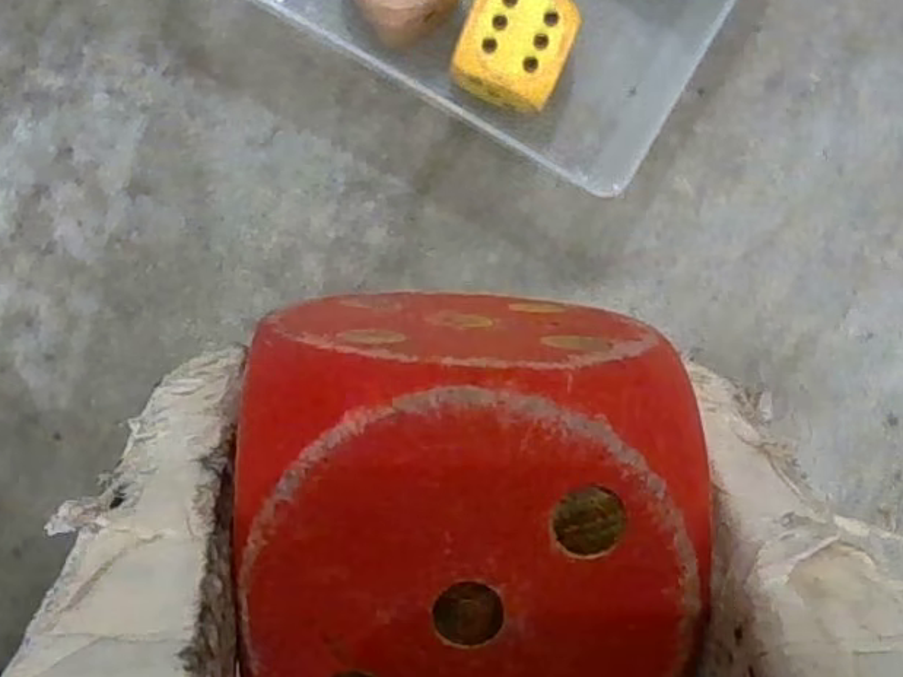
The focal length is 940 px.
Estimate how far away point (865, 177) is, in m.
0.493
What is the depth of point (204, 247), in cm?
51.6
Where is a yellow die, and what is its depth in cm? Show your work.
Location: (521, 21)
Edges: (466, 21), (566, 61)
Apparent size = sqrt((566 - 466)^2 + (61 - 21)^2) = 108 px
Real size ≈ 5.1 cm
Distance = focal length * real size / apparent size = 940 * 5.1 / 108 = 44.4 cm
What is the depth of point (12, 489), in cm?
54.6
